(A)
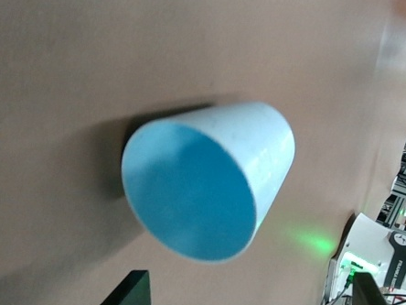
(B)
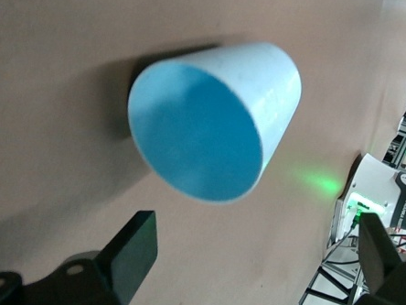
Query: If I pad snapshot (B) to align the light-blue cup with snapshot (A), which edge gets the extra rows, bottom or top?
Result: top
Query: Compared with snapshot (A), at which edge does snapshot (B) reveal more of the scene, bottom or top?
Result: bottom
